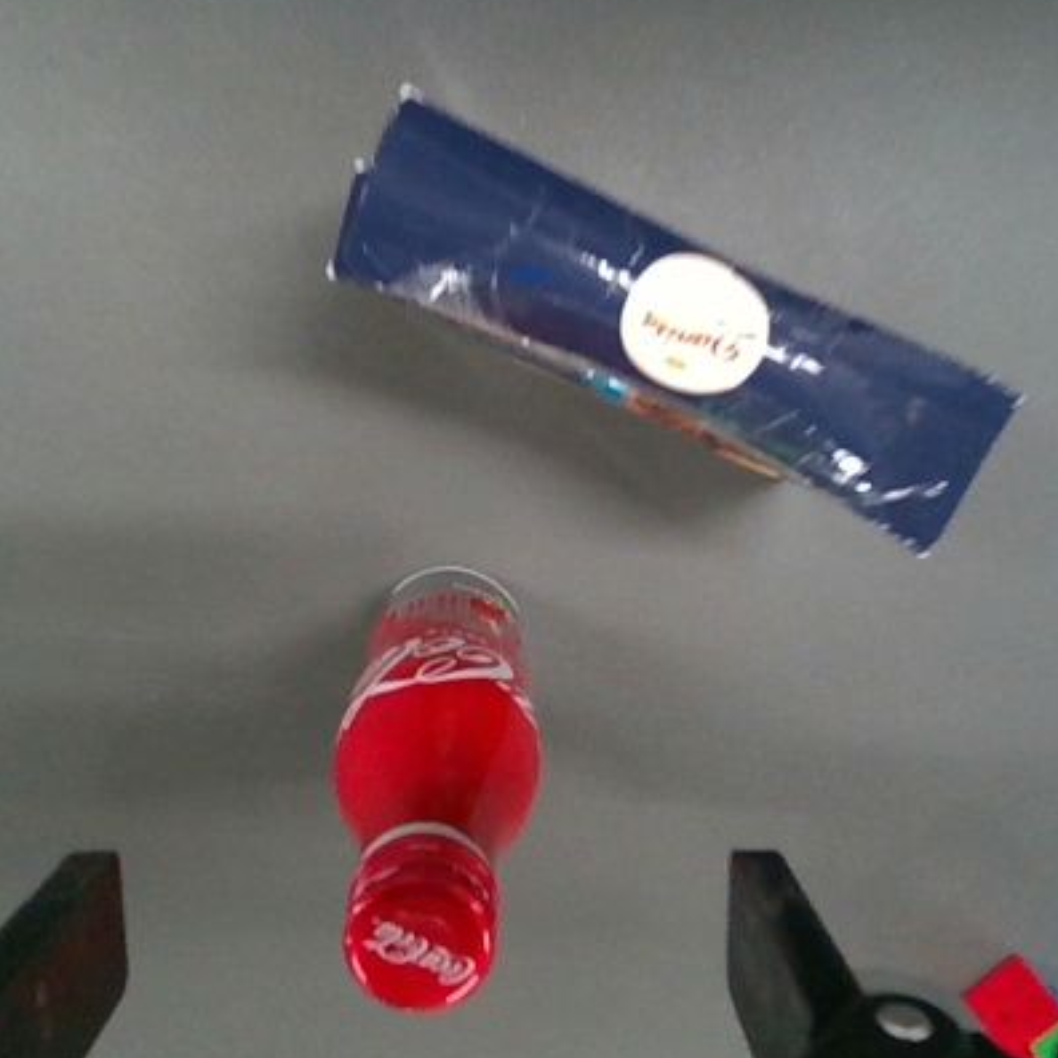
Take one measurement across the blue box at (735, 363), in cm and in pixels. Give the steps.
Physical span ≈ 15.2 cm
Opposite edges: (355, 176), (971, 480)
Span in the image = √((971 - 355)² + (480 - 176)²) = 687 px
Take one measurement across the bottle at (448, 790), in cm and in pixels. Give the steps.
Physical span ≈ 4.9 cm
Opposite edges: (335, 790), (538, 790)
Span in the image = 538 - 335 = 203 px
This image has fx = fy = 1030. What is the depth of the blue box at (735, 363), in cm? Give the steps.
Depth = focal length × physical span / span in the image = 1030 × 15.2 / 687 = 22.8 cm
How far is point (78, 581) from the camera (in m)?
0.356
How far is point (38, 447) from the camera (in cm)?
34.7
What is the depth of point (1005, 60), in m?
0.329
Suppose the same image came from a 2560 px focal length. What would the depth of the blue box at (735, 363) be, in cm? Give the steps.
Depth = focal length × physical span / span in the image = 2560 × 15.2 / 687 = 56.6 cm
